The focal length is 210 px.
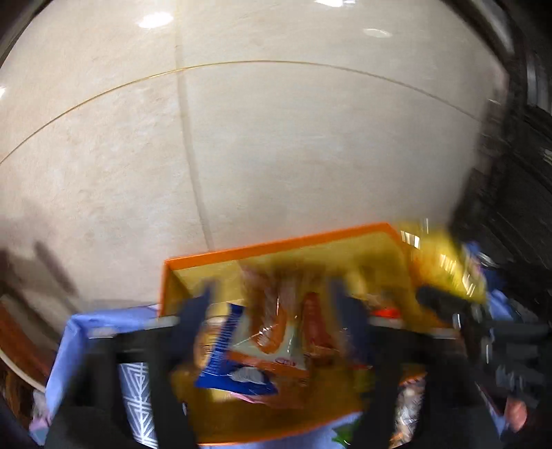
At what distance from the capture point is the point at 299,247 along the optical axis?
290mm

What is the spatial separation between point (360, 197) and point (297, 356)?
21.6 centimetres

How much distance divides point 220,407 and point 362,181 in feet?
1.151

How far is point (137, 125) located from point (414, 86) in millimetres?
317

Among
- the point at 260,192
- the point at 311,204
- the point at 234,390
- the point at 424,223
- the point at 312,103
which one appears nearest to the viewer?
the point at 234,390

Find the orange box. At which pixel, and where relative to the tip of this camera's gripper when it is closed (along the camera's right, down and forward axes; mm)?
[276, 247], offset (5, -9, 148)

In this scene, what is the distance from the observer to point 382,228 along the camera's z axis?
30.9 centimetres

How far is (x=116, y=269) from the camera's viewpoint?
0.805 feet

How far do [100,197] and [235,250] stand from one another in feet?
0.592

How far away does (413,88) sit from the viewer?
18.2cm

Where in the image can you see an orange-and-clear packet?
(276,342)

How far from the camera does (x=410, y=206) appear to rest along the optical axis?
1.026 feet

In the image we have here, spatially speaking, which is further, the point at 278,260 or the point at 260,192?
the point at 278,260

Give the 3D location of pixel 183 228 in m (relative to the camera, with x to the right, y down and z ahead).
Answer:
(-0.106, 0.001, 0.236)

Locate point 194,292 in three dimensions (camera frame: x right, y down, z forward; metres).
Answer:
(-0.118, 0.097, 0.295)

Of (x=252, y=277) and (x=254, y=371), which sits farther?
(x=252, y=277)

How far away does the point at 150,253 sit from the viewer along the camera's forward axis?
24.5 cm

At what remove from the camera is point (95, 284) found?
251 mm

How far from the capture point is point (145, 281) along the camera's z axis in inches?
10.72
